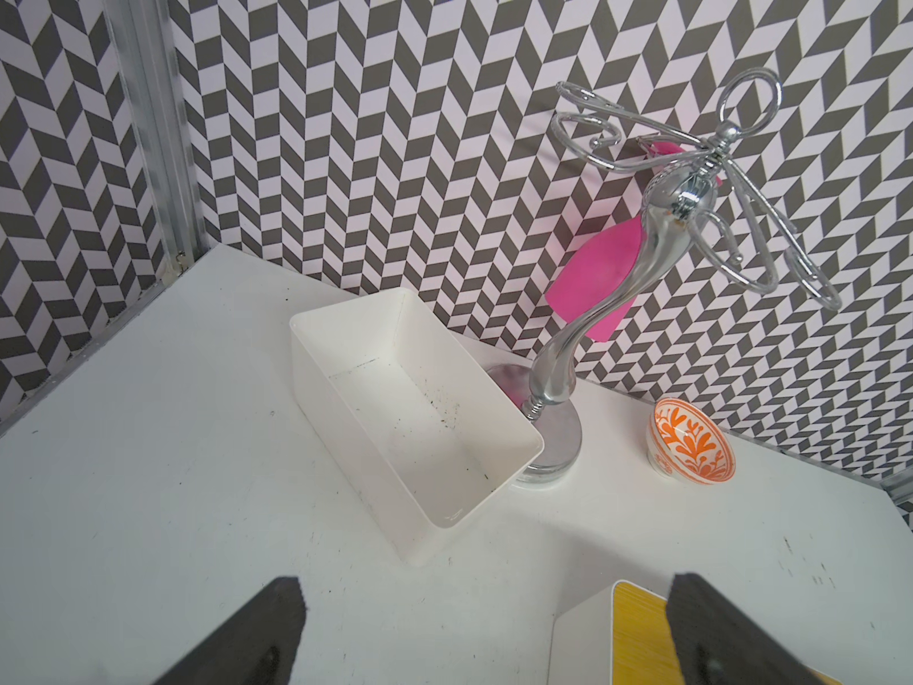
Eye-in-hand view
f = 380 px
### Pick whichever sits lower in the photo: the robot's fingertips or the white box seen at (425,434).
the robot's fingertips

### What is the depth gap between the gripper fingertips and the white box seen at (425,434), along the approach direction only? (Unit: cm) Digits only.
28.3

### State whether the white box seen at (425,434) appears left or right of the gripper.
left

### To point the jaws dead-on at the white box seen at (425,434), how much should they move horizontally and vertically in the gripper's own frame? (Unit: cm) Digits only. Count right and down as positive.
-4.7, 16.3

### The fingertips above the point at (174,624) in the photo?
yes

